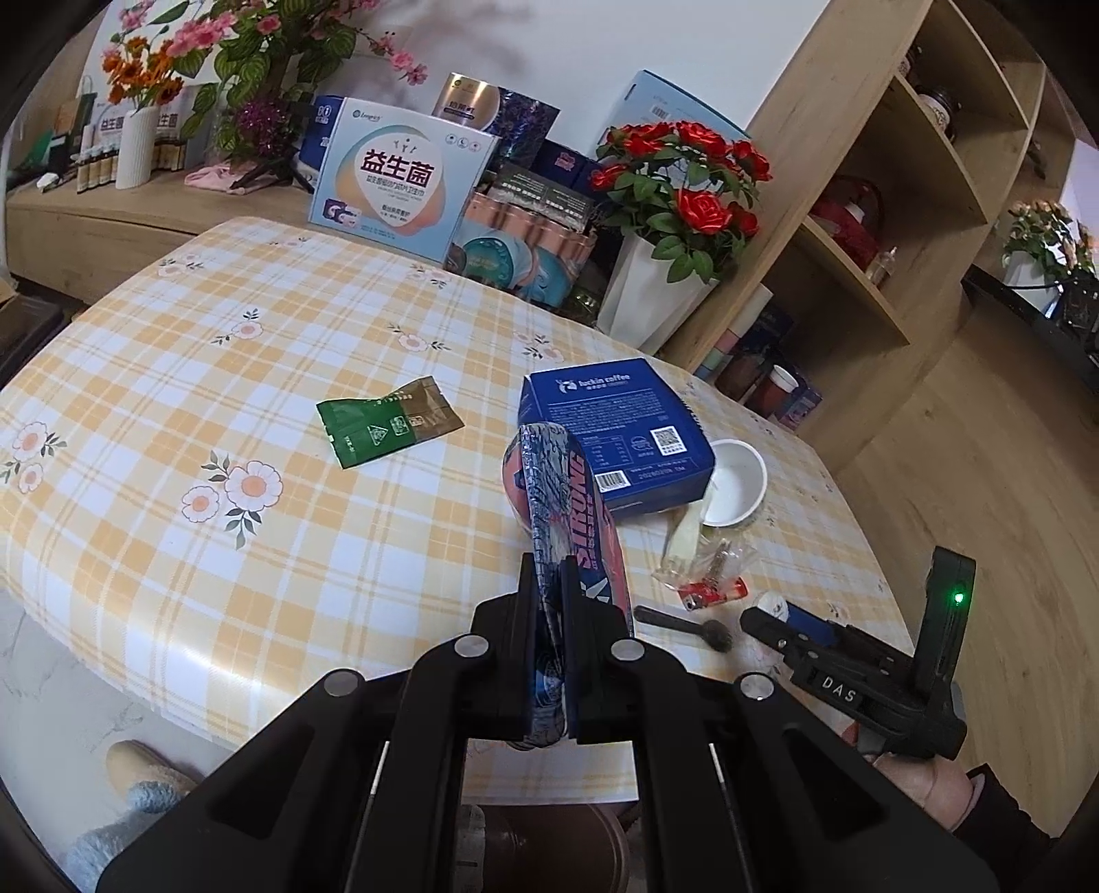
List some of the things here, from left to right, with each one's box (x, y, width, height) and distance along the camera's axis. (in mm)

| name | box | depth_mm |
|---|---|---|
| white and blue box | [309, 98, 188, 166] | 544 |
| green and brown packet | [317, 376, 147, 92] | 279 |
| blue coffee box | [518, 358, 196, 161] | 322 |
| red flower bouquet | [591, 122, 180, 161] | 476 |
| white flower vase | [596, 234, 120, 120] | 655 |
| black spoon | [633, 606, 100, 47] | 308 |
| white bowl | [701, 439, 67, 88] | 373 |

